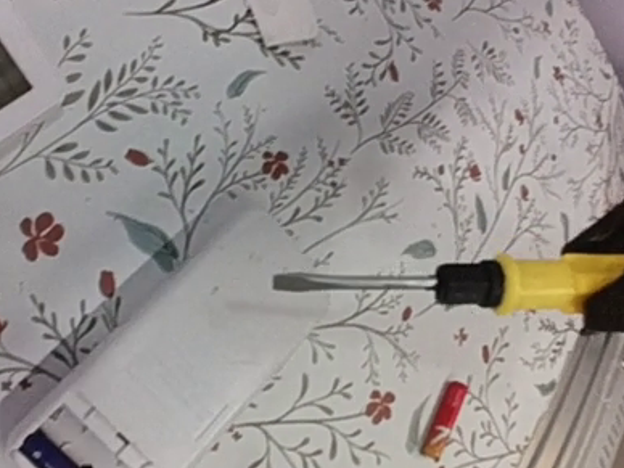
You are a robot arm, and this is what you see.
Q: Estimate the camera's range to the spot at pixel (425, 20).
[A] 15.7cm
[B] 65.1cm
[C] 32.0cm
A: [C] 32.0cm
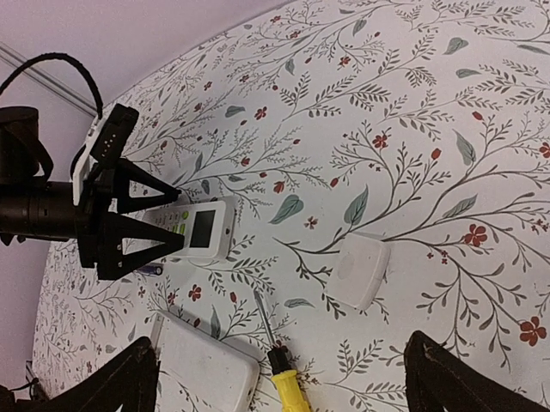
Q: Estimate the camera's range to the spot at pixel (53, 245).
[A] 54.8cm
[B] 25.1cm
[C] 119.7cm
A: [A] 54.8cm
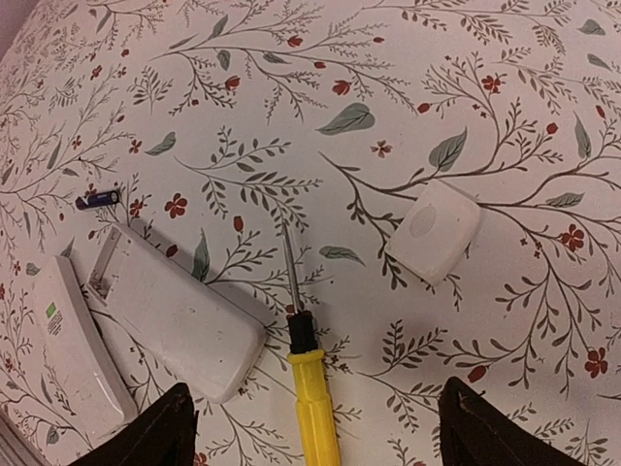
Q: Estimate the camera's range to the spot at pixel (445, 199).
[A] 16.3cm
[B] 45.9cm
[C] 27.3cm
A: [A] 16.3cm
